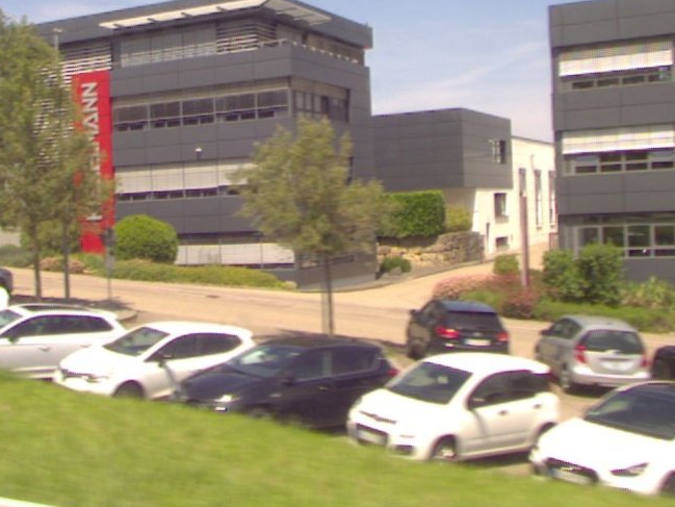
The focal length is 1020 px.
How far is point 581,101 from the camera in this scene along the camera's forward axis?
41943mm

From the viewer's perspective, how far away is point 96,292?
3759 cm

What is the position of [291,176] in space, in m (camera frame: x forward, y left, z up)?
(26.18, 1.22, 1.89)

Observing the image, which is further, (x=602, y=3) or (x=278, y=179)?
(x=602, y=3)

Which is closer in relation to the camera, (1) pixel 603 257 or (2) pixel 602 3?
(1) pixel 603 257

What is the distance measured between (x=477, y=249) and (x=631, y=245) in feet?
90.0

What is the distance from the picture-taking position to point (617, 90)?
41408mm

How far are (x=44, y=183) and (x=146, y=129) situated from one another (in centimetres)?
2292

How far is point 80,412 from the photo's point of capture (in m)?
10.7

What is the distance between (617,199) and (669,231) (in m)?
9.70

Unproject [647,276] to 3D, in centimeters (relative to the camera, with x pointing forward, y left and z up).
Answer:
(4129, -1176, -83)

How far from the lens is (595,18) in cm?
4161

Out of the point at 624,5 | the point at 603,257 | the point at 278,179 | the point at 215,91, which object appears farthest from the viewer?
the point at 215,91

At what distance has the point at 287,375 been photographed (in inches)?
650

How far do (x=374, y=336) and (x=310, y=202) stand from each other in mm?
6232

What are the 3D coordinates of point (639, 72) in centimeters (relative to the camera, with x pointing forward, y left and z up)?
(4462, -1245, 734)

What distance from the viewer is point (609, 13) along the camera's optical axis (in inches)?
1629

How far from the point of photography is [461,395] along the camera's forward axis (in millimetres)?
15492

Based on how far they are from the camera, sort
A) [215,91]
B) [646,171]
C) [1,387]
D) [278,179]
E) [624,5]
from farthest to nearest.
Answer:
[215,91], [646,171], [624,5], [278,179], [1,387]

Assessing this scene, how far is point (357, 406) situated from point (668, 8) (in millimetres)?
29650

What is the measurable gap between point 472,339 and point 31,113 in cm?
1393

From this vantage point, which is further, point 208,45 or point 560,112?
point 208,45

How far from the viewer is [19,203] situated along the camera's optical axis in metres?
28.5
